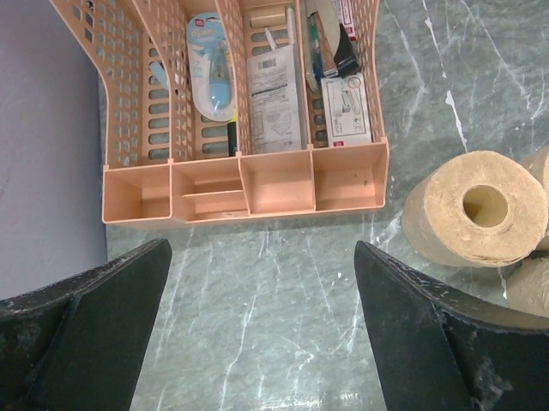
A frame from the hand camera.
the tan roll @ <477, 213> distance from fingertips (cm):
30.7
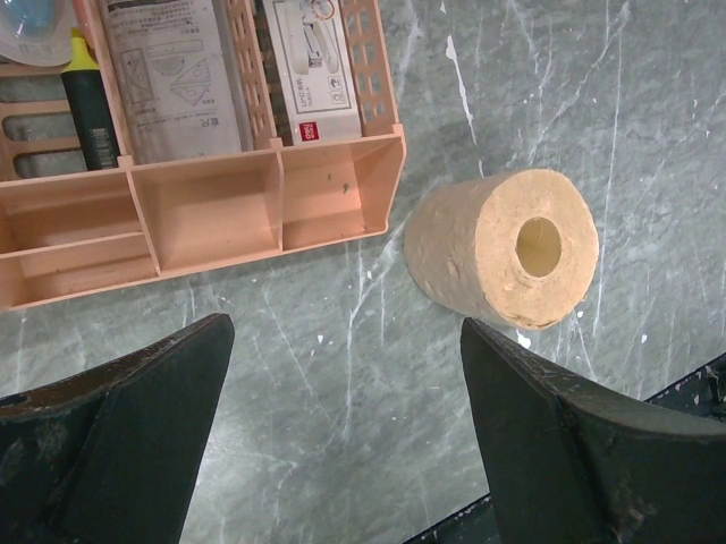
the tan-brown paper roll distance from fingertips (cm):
17.8
